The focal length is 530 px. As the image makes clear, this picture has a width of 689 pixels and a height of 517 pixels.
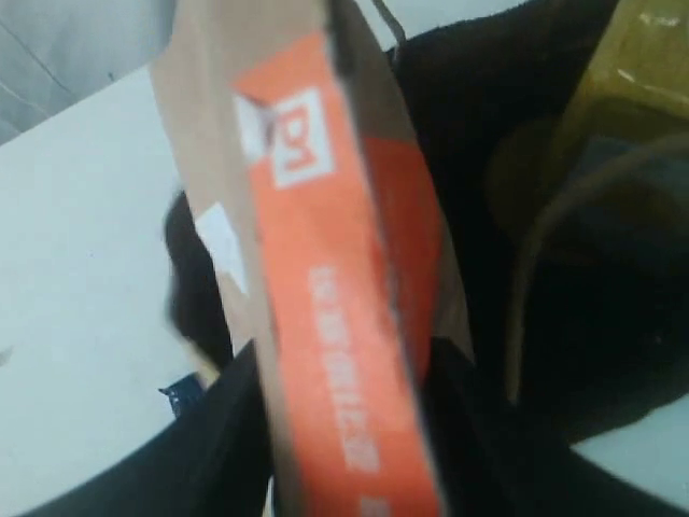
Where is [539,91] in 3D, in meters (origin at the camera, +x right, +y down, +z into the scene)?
(0.094, -0.069, 0.256)

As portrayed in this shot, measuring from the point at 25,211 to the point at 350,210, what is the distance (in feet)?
1.794

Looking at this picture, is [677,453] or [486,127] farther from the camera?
[677,453]

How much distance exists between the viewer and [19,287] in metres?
0.494

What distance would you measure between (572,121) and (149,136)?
46.3 cm

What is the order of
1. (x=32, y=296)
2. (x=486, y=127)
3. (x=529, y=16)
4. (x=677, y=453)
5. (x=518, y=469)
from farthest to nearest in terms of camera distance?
(x=32, y=296) → (x=677, y=453) → (x=486, y=127) → (x=529, y=16) → (x=518, y=469)

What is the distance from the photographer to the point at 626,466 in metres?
0.378

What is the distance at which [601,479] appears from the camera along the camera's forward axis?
0.067 metres

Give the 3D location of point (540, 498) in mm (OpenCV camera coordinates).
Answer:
(23, 31, 62)

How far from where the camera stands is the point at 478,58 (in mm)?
222

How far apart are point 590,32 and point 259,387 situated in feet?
0.659

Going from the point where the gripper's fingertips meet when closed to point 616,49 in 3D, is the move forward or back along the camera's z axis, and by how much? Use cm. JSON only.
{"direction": "forward", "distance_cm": 4.1}

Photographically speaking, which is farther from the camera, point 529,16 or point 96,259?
point 96,259

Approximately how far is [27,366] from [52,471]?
93 mm

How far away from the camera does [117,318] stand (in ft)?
1.540

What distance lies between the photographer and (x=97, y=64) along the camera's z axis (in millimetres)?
635

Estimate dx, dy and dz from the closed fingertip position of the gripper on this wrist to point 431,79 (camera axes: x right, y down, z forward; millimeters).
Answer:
(35, -97, 105)

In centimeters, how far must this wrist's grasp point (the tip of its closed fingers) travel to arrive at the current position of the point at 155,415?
36.6

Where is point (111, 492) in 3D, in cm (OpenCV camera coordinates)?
(-2.7, 3.1, 6.3)

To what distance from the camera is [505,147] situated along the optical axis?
288 mm

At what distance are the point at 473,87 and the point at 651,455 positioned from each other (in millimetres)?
307

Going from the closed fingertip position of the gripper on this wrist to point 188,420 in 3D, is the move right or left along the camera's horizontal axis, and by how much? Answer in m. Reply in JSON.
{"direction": "left", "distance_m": 0.025}

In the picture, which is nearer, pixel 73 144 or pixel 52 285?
pixel 52 285

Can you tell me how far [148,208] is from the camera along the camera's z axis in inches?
20.12

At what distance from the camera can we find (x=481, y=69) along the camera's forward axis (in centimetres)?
22.9

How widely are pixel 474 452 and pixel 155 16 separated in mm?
656

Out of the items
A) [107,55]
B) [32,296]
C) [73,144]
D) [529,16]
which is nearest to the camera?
[529,16]
